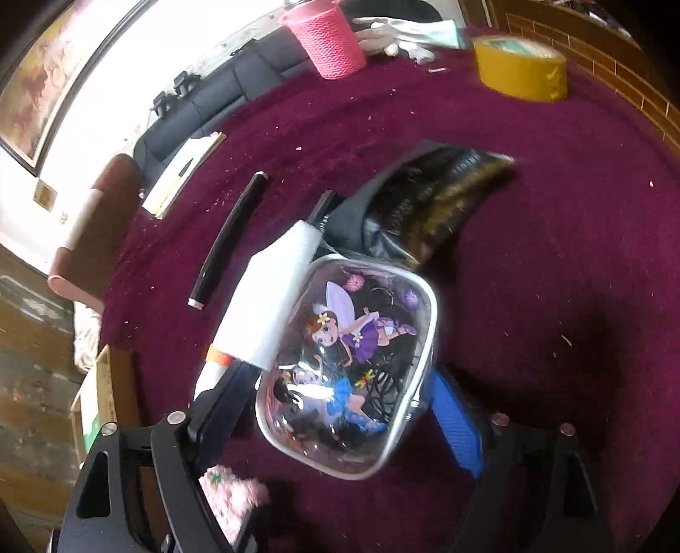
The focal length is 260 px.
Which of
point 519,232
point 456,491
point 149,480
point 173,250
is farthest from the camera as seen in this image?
point 173,250

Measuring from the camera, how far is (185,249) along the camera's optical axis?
0.267m

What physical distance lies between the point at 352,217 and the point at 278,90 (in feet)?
1.466

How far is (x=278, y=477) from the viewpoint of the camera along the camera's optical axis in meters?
0.126

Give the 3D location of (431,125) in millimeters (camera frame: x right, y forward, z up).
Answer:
(84, 184, 147)

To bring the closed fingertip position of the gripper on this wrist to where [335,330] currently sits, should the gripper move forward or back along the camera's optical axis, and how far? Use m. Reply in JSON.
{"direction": "back", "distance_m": 0.020}

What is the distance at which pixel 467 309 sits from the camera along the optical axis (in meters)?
0.122

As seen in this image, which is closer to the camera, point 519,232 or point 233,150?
point 519,232

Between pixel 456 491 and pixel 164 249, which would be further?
pixel 164 249

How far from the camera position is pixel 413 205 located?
115 millimetres

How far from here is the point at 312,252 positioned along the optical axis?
122 millimetres

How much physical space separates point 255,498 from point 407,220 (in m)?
0.165

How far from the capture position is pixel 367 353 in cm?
10.4

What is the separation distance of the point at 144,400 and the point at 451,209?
0.319m

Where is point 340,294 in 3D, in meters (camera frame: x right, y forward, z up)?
(0.002, 0.114, -0.001)

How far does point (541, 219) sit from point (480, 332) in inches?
3.29

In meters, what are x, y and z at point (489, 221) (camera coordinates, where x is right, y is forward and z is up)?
(0.092, 0.133, 0.043)

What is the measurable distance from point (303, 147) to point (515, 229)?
217 millimetres

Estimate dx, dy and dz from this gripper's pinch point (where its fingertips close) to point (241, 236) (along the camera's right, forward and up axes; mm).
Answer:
(-86, 94, 88)

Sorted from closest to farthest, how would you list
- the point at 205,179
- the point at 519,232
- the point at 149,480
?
1. the point at 519,232
2. the point at 149,480
3. the point at 205,179

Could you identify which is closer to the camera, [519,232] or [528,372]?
[528,372]

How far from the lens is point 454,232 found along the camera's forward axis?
139 mm

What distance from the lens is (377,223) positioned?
0.109 meters

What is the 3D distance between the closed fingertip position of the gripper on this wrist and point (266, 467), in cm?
8.3

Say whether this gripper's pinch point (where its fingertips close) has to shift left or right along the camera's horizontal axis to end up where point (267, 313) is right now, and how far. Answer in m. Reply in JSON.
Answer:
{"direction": "left", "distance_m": 0.032}

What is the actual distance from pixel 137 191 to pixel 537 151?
1.846 m

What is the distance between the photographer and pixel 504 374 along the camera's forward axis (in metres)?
0.102
